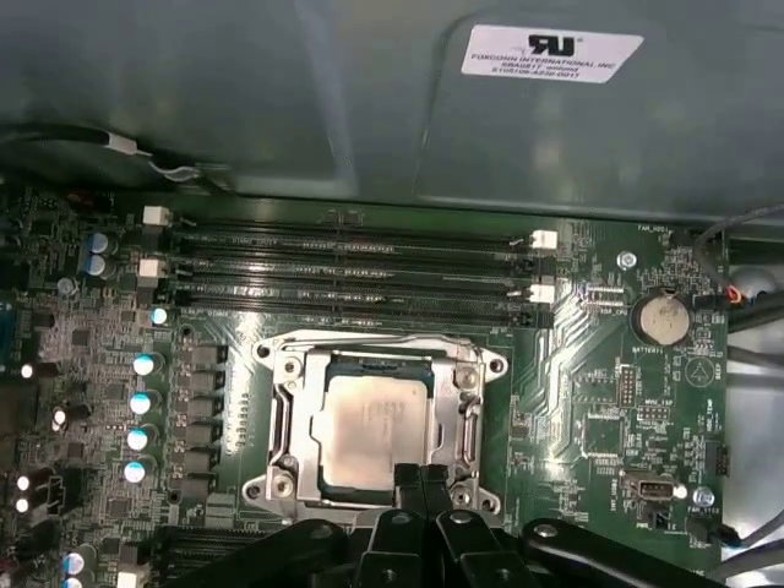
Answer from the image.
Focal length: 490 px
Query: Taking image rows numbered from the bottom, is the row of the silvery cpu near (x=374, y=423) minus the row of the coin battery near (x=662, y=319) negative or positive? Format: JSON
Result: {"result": "negative"}
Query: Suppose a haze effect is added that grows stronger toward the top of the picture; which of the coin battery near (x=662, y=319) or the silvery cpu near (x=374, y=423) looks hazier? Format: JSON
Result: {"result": "the coin battery"}
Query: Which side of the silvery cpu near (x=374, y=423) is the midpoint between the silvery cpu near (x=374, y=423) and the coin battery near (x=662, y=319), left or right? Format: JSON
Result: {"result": "right"}
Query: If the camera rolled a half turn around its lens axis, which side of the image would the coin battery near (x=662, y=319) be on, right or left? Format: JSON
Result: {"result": "left"}
